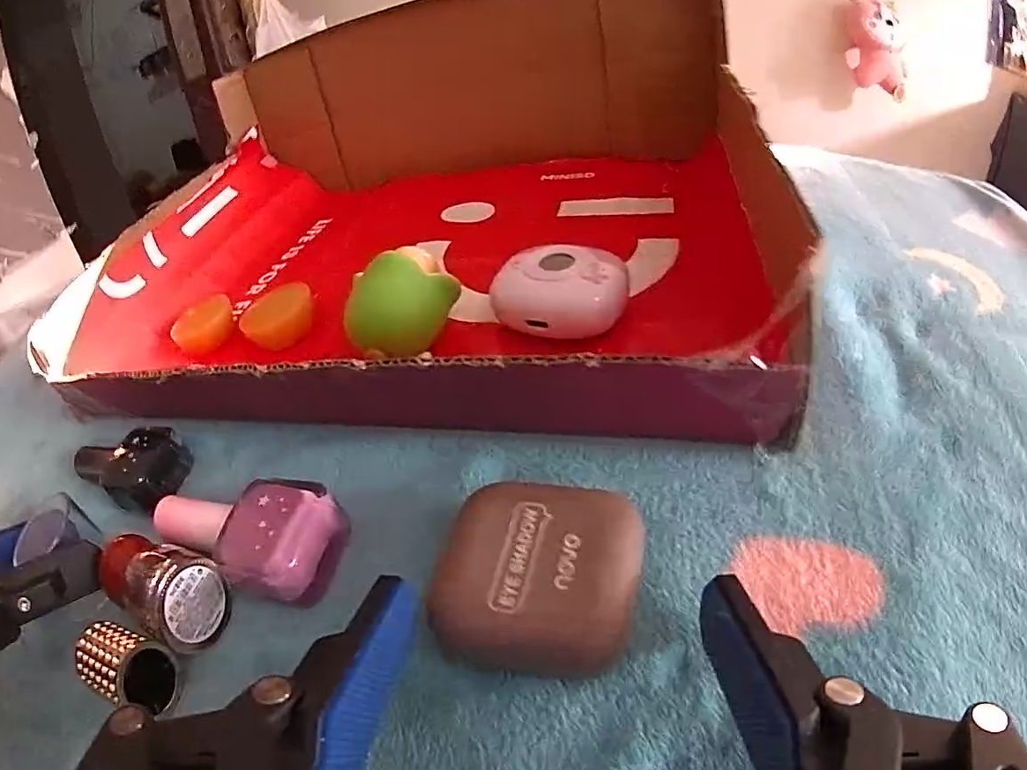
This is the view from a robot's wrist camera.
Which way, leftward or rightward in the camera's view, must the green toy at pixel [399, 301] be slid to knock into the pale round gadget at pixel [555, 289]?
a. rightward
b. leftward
a
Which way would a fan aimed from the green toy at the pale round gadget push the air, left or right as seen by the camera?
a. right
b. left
a
